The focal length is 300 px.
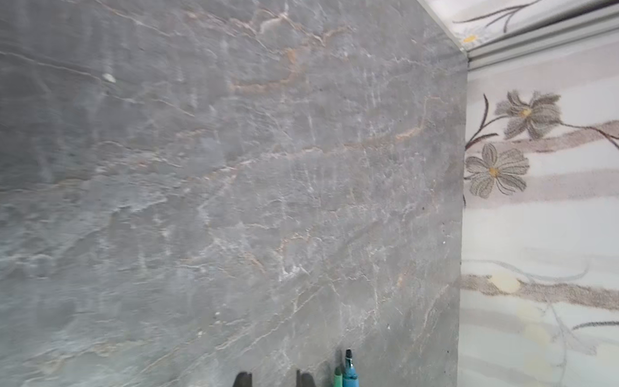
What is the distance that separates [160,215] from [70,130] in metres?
0.057

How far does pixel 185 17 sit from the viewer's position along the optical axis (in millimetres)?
179

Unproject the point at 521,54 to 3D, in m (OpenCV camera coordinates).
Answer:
(0.383, -0.234, 0.617)

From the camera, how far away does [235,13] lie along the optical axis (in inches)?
8.14

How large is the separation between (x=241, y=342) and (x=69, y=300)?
0.113 m

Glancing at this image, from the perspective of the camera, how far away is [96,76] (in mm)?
141

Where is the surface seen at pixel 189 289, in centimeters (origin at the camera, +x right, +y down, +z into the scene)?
(-7.4, 5.6, 17.5)

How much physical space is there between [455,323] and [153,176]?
57.5 centimetres

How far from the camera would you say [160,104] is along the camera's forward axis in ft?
0.542

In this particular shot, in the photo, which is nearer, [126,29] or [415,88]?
[126,29]

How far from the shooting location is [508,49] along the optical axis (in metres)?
0.626

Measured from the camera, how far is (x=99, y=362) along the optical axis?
0.136 m

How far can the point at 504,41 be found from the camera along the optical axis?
24.64 inches

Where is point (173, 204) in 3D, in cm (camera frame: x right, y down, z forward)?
(-8.1, 0.6, 16.9)

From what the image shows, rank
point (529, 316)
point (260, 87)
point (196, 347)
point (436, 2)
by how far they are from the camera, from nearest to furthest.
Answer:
point (196, 347), point (260, 87), point (436, 2), point (529, 316)

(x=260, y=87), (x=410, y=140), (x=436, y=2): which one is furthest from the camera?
(x=436, y=2)

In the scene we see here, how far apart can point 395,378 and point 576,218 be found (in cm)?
42.7

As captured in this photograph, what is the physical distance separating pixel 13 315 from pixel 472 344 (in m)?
0.753

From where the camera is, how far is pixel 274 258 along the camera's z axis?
0.230 meters

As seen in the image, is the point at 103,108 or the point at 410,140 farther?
the point at 410,140

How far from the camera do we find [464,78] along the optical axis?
22.89 inches

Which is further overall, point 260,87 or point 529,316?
point 529,316

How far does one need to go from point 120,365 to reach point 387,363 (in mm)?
317
